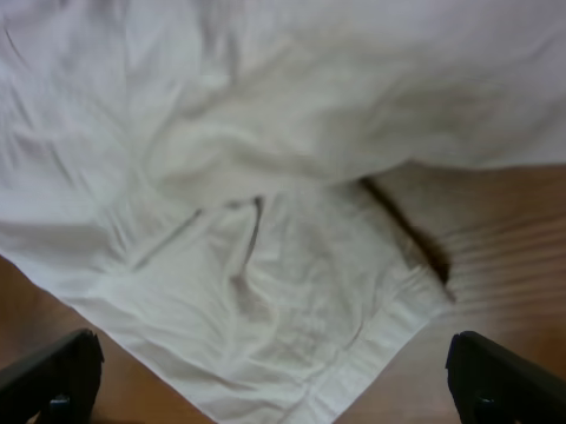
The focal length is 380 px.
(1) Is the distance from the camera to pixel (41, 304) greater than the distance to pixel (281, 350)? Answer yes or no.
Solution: yes
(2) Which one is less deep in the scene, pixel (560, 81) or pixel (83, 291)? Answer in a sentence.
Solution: Of pixel (560, 81) and pixel (83, 291), the lower depth value goes to pixel (560, 81).
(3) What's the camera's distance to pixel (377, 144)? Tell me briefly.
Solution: The distance from the camera to pixel (377, 144) is 243 millimeters.
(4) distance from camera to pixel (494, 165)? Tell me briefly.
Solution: Looking through the camera, pixel (494, 165) is about 227 millimeters away.
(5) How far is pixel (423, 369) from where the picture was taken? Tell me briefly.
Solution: By my estimate, pixel (423, 369) is 297 millimeters from the camera.
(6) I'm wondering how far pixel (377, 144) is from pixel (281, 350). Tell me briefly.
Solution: Pixel (281, 350) and pixel (377, 144) are 198 millimeters apart.
